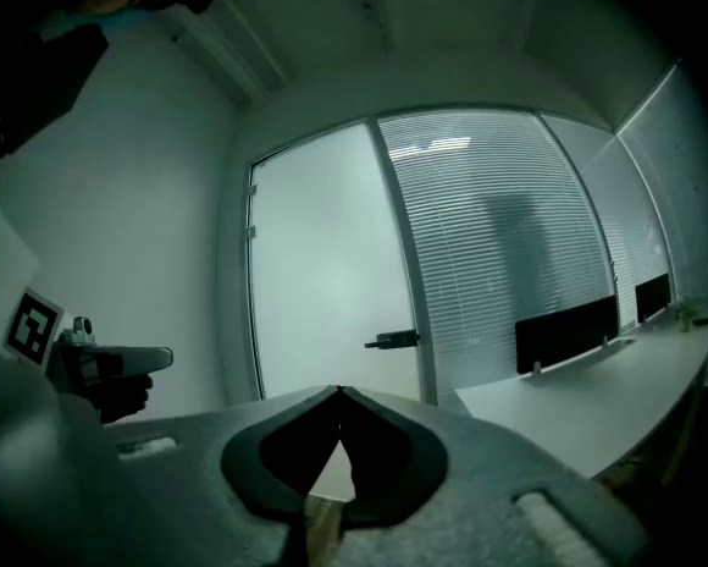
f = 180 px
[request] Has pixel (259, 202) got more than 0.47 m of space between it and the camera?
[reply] Yes.
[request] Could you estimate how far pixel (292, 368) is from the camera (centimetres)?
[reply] 86 cm.
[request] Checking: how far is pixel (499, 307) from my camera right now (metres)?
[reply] 0.70 m.
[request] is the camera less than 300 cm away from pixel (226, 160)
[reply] Yes.
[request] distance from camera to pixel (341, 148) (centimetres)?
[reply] 96 cm.
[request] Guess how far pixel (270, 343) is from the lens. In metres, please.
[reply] 0.90 m.
